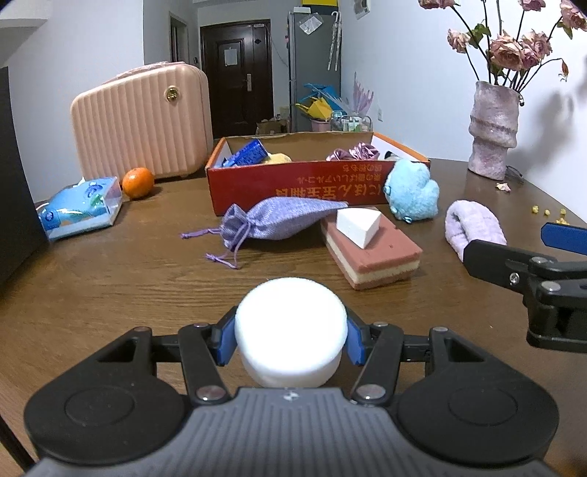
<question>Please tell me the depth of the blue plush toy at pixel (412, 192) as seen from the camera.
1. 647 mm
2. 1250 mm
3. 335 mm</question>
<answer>3</answer>
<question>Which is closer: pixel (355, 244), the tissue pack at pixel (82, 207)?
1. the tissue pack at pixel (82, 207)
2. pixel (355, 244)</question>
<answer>2</answer>
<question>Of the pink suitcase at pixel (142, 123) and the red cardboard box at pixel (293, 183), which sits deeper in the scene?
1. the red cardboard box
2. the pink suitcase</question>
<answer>2</answer>
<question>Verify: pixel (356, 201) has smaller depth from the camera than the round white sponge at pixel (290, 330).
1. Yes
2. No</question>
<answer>2</answer>
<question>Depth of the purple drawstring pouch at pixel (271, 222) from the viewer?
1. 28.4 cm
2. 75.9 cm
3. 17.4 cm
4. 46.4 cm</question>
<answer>1</answer>
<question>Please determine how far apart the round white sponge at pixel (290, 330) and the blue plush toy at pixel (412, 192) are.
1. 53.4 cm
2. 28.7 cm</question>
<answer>2</answer>
